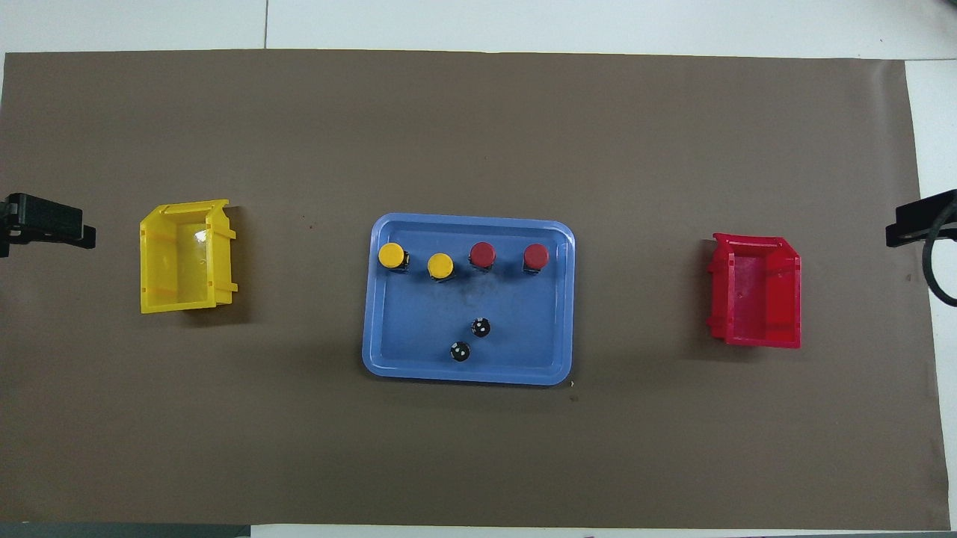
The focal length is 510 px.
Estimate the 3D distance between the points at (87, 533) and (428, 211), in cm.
158.8
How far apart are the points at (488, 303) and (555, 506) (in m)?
0.339
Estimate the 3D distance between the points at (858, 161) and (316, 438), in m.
1.024
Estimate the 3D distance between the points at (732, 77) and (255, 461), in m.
1.023
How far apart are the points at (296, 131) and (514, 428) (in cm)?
62.2
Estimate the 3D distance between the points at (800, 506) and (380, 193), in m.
0.850
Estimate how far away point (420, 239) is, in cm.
85.9
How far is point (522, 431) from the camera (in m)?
0.827
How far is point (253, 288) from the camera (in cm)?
84.8
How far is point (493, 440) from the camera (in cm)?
82.4
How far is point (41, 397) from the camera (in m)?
0.838
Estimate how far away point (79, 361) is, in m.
0.842
